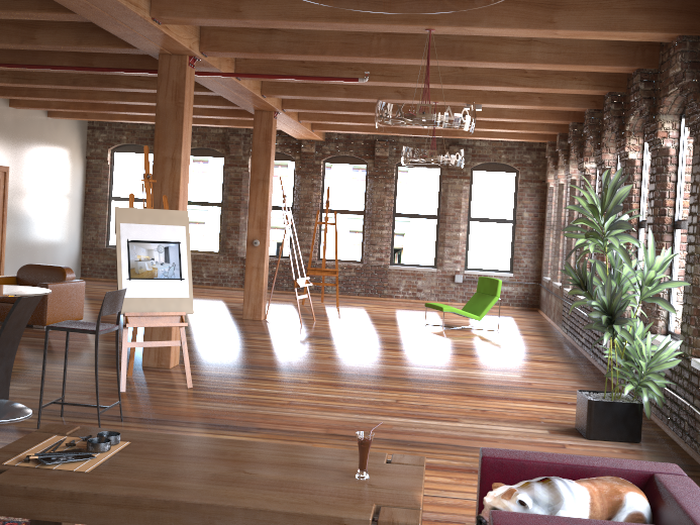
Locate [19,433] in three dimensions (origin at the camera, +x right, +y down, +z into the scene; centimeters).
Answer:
(-223, 116, 607)

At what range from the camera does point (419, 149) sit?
11.1 m

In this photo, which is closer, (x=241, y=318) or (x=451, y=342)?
(x=451, y=342)

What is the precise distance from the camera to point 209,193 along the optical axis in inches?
721

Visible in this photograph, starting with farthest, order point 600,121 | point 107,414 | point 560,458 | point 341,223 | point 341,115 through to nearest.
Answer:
point 341,223, point 341,115, point 600,121, point 107,414, point 560,458

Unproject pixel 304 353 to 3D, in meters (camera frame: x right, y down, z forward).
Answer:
(-0.52, 1.05, 10.29)

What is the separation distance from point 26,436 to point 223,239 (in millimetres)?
14369

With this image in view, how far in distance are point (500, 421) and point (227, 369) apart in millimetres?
2977

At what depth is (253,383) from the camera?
835 cm

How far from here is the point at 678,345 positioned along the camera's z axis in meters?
6.80

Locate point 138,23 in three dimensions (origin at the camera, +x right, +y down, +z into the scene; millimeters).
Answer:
(-1737, -1966, 7297)

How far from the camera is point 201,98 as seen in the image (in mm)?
13138

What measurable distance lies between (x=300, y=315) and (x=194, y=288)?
5539mm

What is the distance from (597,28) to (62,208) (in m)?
13.0

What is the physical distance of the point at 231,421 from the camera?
6786mm

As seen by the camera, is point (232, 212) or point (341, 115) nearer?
point (341, 115)

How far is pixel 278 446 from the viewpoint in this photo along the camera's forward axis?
401 cm

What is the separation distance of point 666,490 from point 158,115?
647cm

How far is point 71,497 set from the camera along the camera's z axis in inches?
127

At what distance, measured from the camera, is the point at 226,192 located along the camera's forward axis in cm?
1813

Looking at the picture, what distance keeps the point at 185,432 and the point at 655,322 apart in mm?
4420

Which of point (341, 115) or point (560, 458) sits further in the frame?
point (341, 115)

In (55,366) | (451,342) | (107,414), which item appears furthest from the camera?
(451,342)
